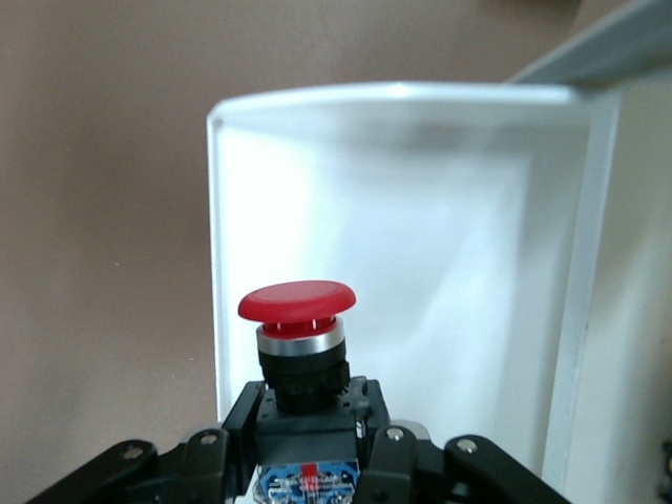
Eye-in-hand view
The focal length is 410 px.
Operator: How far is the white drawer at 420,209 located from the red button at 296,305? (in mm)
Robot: about 123mm
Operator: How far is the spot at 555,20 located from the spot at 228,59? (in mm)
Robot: about 266mm
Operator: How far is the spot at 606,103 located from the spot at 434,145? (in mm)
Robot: about 78mm
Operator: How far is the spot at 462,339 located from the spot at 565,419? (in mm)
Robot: about 77mm
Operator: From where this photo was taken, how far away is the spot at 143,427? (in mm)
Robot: about 394mm
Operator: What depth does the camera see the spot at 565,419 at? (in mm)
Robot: about 246mm
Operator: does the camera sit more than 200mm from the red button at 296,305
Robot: no
